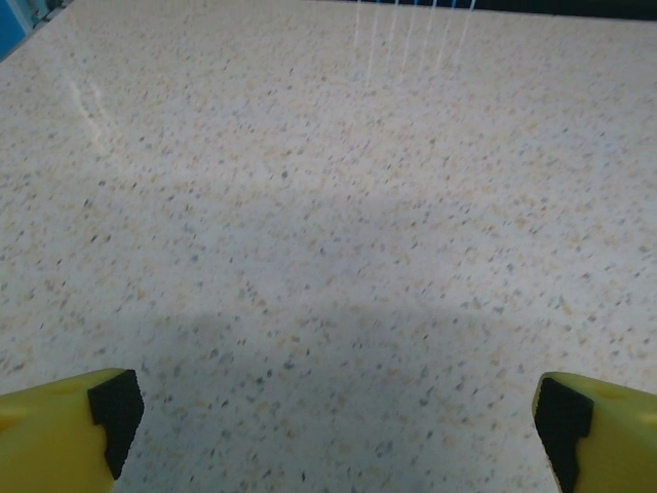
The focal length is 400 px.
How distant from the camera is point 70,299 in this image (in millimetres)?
173

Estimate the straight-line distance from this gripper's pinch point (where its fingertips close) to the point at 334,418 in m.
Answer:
0.060

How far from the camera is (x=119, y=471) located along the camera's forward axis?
88mm

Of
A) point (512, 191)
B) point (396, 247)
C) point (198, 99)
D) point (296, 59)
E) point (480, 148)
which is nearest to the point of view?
point (396, 247)

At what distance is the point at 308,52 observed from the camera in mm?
314

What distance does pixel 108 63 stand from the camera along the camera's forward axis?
0.975 ft

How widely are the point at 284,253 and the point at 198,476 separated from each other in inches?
3.82

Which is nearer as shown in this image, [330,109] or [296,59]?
[330,109]

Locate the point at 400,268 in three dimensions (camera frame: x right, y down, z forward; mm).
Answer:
(34, 11, 188)

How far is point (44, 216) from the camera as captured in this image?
0.665 ft

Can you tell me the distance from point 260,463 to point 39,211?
0.171 meters

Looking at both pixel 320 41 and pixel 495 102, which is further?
pixel 320 41

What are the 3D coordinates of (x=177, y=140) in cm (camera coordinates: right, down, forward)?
(-9.2, -6.4, 24.3)

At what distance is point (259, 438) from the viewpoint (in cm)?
14.1

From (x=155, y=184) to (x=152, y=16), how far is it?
0.723ft

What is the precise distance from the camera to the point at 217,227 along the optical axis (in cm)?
20.1

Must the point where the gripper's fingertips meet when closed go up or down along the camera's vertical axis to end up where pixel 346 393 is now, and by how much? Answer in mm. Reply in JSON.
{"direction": "down", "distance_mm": 22}

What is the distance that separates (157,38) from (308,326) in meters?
0.287

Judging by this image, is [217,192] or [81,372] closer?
[81,372]

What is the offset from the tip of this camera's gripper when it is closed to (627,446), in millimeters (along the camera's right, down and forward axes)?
(48, -2, -28)

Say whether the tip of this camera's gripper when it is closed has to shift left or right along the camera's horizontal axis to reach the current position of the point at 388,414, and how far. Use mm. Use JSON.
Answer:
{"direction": "right", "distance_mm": 21}

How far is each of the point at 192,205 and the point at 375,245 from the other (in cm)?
9.7

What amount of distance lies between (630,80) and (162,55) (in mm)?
360

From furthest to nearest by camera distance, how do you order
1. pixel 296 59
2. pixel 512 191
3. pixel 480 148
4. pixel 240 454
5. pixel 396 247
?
pixel 296 59
pixel 480 148
pixel 512 191
pixel 396 247
pixel 240 454

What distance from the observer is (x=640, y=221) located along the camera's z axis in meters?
0.212

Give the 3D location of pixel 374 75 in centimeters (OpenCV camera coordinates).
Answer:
(3.4, -12.6, 29.6)

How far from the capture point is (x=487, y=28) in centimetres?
35.1
